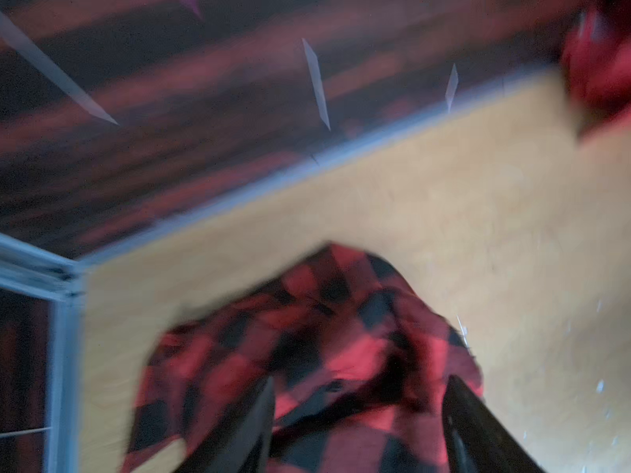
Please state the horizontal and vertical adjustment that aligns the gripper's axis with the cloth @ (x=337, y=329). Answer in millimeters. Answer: Move 9 mm left and 73 mm down.
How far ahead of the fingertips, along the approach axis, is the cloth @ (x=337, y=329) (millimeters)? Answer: The cloth @ (x=337, y=329) is 102 mm ahead.
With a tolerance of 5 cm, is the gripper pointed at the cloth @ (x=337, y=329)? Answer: No
